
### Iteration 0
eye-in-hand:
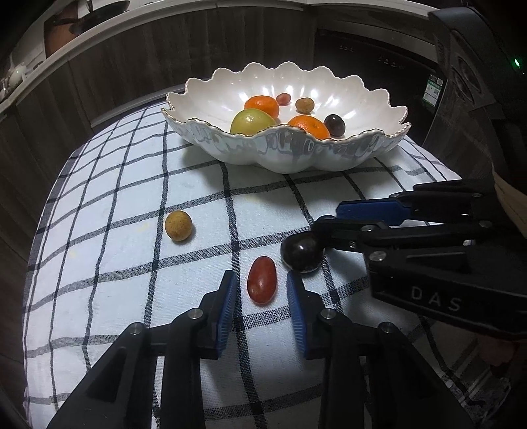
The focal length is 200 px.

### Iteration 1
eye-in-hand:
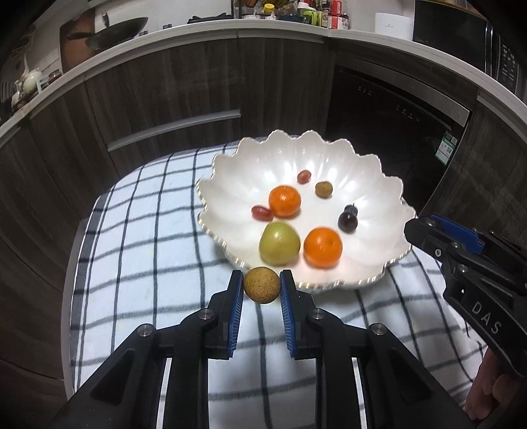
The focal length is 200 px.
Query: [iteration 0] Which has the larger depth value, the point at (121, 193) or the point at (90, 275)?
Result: the point at (121, 193)
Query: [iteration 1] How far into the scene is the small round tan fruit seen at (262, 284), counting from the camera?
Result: 10.9 cm
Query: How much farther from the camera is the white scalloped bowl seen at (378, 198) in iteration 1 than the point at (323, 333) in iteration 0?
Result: 20.4 cm
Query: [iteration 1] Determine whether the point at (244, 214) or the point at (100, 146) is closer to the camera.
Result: the point at (244, 214)
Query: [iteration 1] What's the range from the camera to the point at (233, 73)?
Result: 60.3 cm
